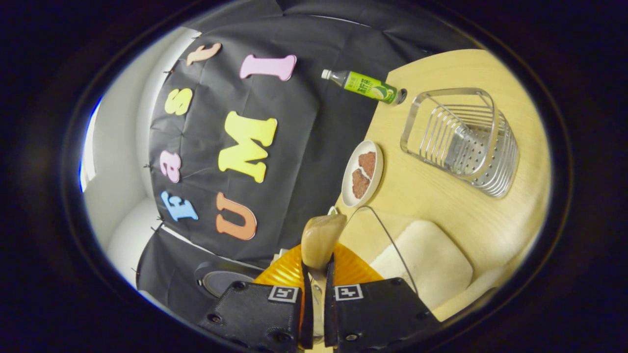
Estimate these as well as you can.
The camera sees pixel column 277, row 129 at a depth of 72.0 centimeters.
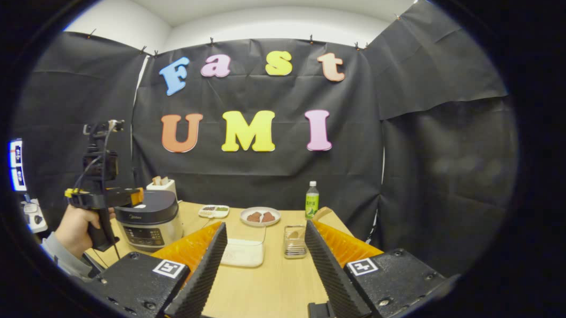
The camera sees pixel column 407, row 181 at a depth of 85.4 centimeters.
